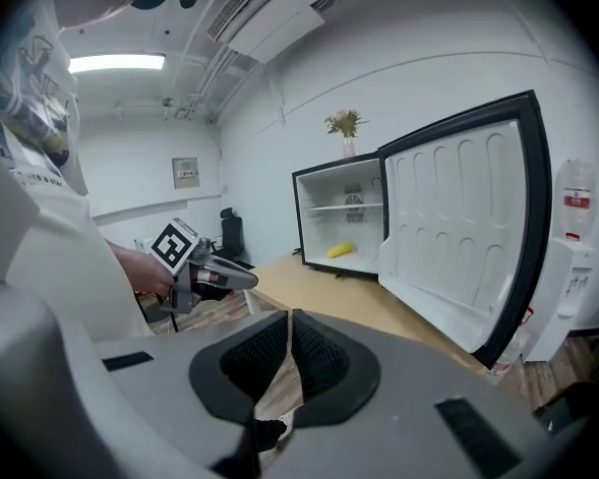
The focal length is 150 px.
Query: What is the distance between the corn at <342, 250> and the spot at <260, 208>, measured point to point? I need it in m.
Result: 1.61
Query: From this vantage point, how far off is the corn at <342, 250>? I need it in m.
Result: 0.74
Query: the camera and the spot at <158, 290> less than 0.4 metres apart? (Y/N)
Result: Y
Query: Could you estimate how far the spot at <249, 158> is from the camera? I need it in m.
Result: 1.98
